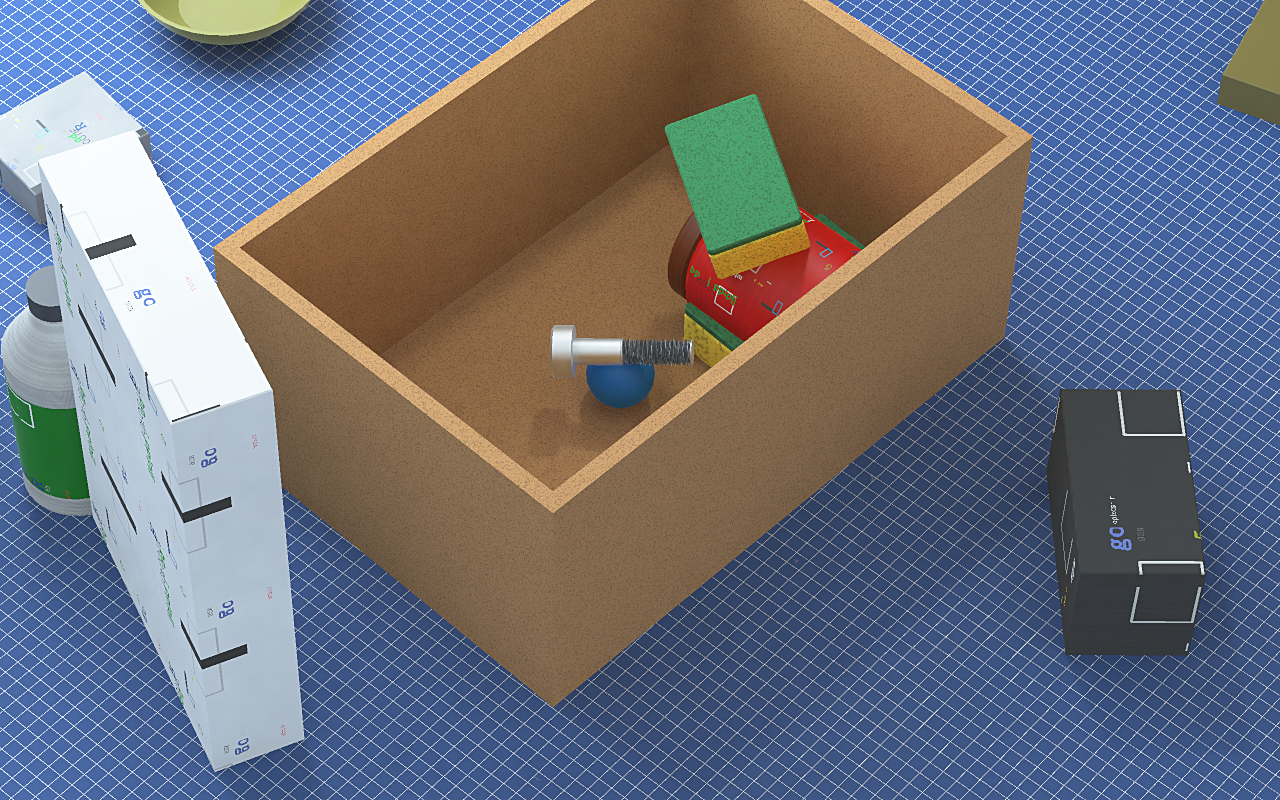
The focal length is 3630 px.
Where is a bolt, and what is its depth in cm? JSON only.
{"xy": [611, 351], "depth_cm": 207.3}
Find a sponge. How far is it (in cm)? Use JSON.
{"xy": [737, 186], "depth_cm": 205.5}
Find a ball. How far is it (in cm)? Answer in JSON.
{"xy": [620, 383], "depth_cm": 208.5}
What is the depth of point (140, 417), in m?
1.799
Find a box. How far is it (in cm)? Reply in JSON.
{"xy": [176, 447], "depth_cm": 173.8}
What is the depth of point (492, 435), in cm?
209.9
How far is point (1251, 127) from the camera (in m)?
2.276
